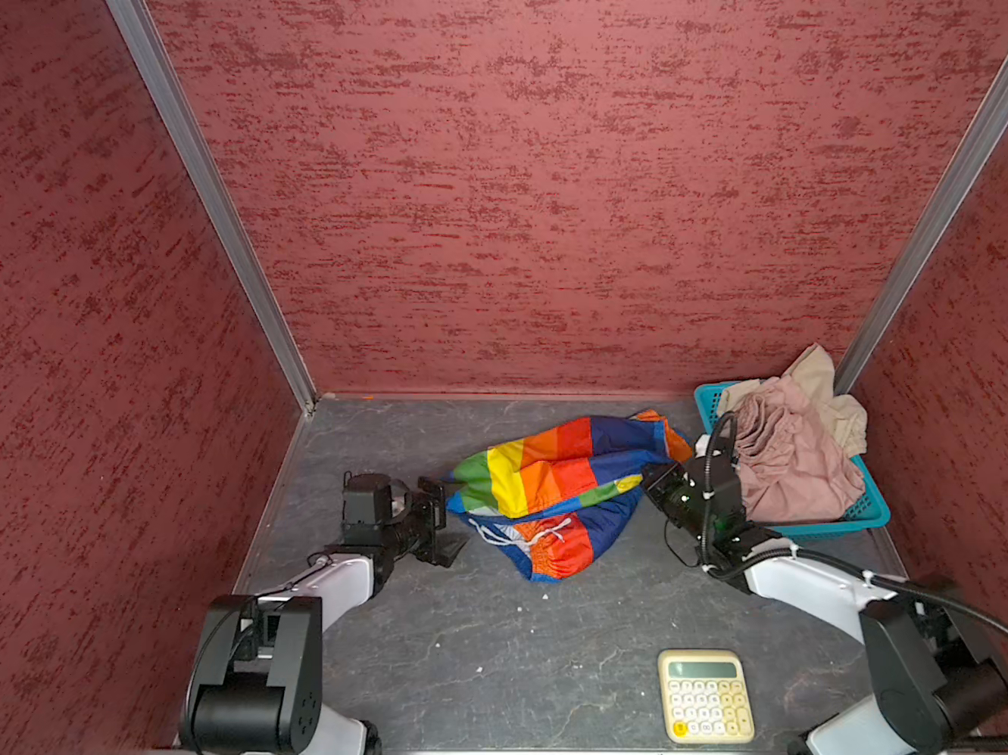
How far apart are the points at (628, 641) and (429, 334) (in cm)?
72.0
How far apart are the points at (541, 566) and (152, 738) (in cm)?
61.6
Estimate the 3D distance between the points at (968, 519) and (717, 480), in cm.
50.2
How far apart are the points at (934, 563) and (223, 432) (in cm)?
126.2
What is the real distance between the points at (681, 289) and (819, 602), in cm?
68.2
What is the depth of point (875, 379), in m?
1.14
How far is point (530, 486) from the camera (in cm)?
97.5
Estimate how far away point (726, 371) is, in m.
1.23
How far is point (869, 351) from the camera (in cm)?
116.0
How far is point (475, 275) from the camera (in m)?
1.03
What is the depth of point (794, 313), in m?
1.12
